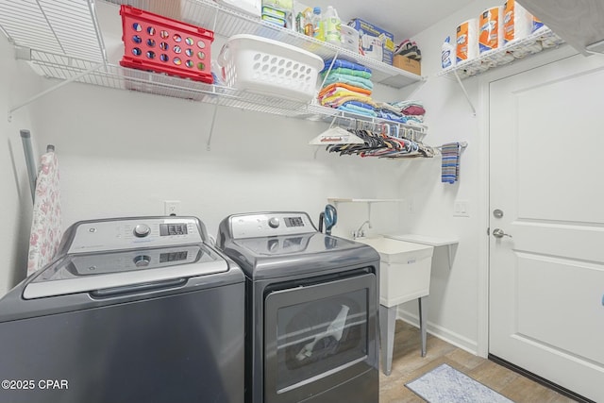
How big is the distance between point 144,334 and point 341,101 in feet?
5.73

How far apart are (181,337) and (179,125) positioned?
4.17ft

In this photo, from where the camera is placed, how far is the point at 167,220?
4.57ft

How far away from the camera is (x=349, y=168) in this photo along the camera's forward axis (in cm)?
243

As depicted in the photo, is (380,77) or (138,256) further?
(380,77)

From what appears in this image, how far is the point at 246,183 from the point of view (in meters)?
1.90

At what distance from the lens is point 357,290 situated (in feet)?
4.23

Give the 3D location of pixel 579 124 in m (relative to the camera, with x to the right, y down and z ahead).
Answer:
(1.68, -0.47, 1.64)

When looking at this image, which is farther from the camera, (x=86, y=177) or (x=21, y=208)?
(x=86, y=177)

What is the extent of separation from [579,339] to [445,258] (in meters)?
0.90

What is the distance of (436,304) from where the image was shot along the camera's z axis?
7.95 ft

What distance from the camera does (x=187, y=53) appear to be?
4.25 ft

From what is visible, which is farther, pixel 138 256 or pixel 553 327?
pixel 553 327

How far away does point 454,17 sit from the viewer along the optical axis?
7.42 feet

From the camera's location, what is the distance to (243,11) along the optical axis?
149 cm

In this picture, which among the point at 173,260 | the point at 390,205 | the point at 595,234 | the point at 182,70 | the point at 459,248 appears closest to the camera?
the point at 173,260

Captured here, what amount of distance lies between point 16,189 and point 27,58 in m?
0.55

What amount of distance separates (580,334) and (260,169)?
227cm

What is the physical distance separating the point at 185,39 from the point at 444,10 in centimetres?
212

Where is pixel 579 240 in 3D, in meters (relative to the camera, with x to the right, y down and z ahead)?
(1.68, 0.23, 1.64)

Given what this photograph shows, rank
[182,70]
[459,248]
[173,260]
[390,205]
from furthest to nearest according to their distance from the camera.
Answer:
[390,205]
[459,248]
[182,70]
[173,260]

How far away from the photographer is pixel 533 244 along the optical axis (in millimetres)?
1838

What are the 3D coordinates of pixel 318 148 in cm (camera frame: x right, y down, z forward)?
(14, -44, 223)
